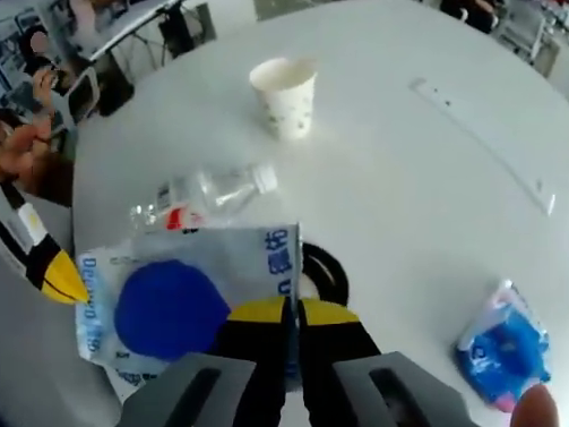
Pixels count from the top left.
**Question:** Can you tell me which is farther away, pixel (242, 373) or pixel (347, 134)?
**Answer:** pixel (347, 134)

**Question:** Give me the depth of pixel (128, 25). In mm, please. Number only.
**Answer:** 333

**Question:** Kindly provide the distance between pixel (241, 14) and pixel (128, 25). In mm, please. Number only.
**Answer:** 1562

**Question:** I want to know how far pixel (442, 349) is from the camera. In mm, please. Number only.
**Answer:** 157

